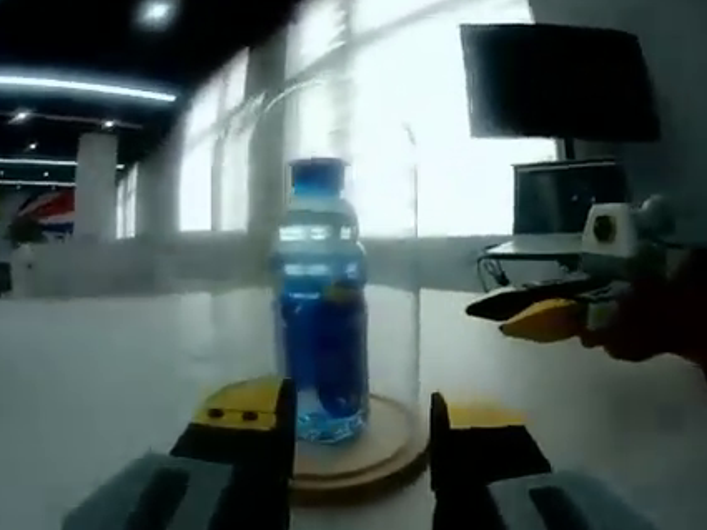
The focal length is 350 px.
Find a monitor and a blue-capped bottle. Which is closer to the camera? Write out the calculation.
Monitor: pixel (543, 80), depth ≈ 88.8 cm
Blue-capped bottle: pixel (321, 313), depth ≈ 22.8 cm
Compare the depths: 22.8 < 88.8
Closer to the camera: blue-capped bottle
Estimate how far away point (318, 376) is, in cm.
23.2
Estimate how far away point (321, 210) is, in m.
0.23
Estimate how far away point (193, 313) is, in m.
0.76
